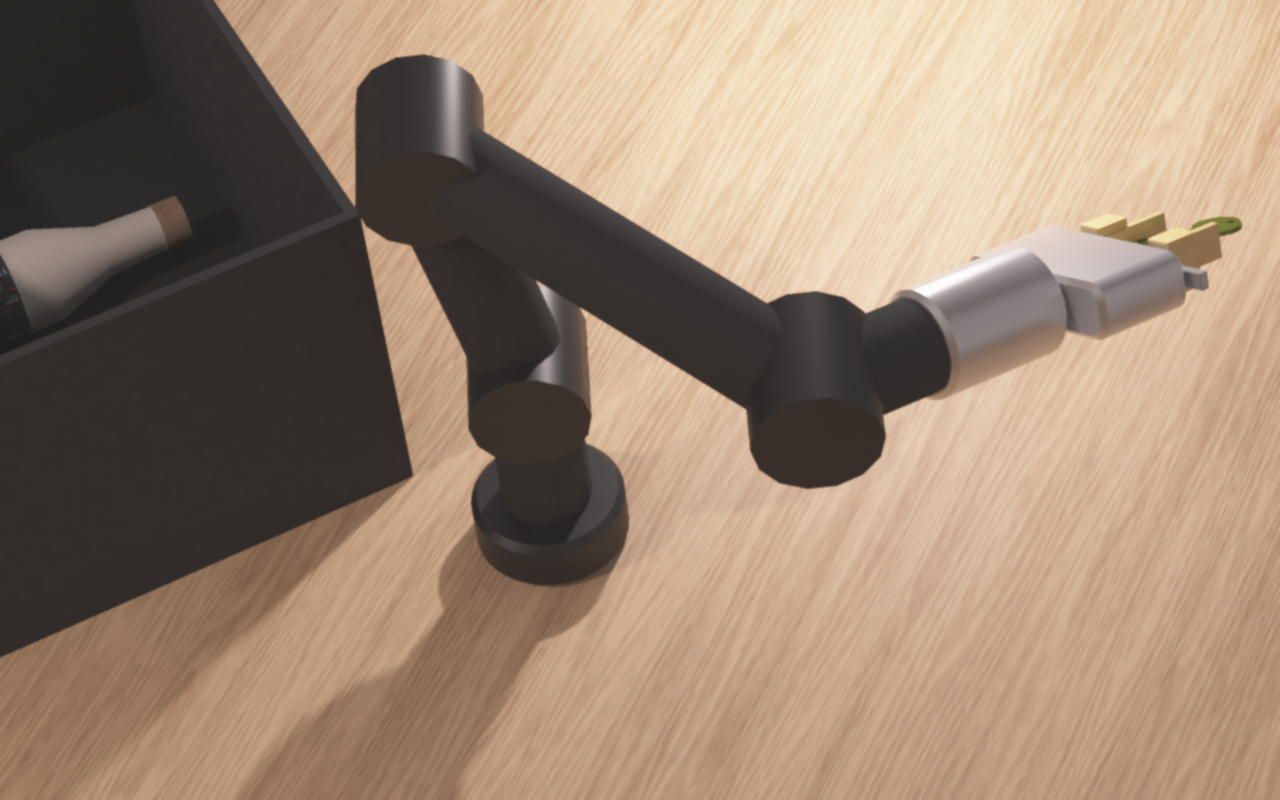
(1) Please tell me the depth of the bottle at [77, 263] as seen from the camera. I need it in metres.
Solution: About 2.32 meters from the camera.
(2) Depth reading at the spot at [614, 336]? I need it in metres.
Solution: Roughly 2.31 meters.
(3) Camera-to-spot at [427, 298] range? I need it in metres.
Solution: Roughly 2.34 meters.
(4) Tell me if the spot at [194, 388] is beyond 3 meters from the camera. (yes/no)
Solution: No
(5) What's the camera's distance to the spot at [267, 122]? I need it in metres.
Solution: Maybe 2.18 meters.
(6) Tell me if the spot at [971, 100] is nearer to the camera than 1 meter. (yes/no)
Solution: No
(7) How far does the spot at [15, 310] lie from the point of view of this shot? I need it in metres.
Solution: About 2.31 meters.
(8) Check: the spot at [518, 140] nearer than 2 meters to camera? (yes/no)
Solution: No
